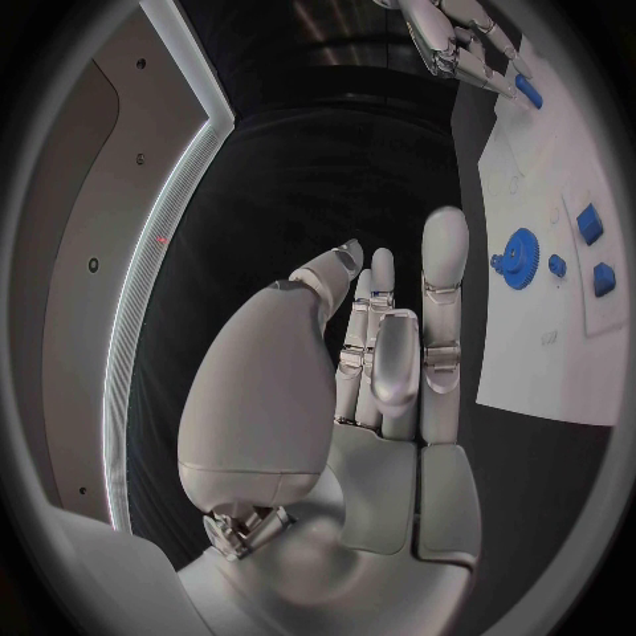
- Quick one: depth of point column 237, row 147, in centimetres?
- Maybe 96.9 centimetres.
- In this picture, how far from the camera is point column 239, row 208, in centimetres?
- The depth is 83.3 centimetres.
- What's the extra depth of point column 263, row 141 beyond point column 437, row 162, in centimetres?
- Approximately 33.4 centimetres.
- Camera distance of point column 323, row 159, in centimetres?
- 71.3 centimetres from the camera.
- I'd like to know the distance between point column 263, row 141 and point column 228, row 301. Measure in centimetres.
- My estimate is 84.3 centimetres.
- Point column 228, row 301: less than 60 centimetres from camera?
- no
- How far is point column 261, row 261 from me, looking through this camera, in centimetres?
- Close to 72.5 centimetres.
